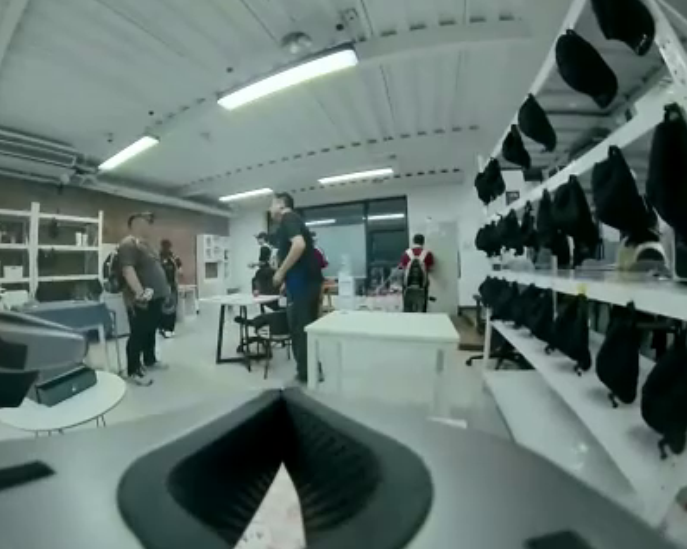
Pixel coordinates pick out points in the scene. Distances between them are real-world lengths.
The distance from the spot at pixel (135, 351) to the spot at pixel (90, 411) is 1.86m.
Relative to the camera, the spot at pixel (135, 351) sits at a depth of 1.93m.
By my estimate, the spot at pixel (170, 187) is 4.35m from the camera.
